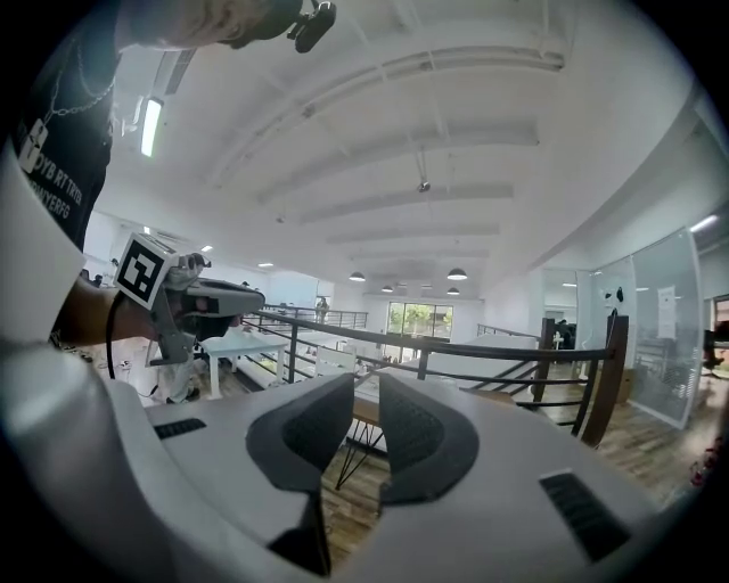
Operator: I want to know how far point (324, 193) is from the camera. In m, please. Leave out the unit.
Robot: 3.928
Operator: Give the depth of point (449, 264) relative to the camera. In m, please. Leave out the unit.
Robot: 6.828
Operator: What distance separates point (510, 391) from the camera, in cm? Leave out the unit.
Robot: 188.3
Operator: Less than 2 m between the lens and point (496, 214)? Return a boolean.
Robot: false
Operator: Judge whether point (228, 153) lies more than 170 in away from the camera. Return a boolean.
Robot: false
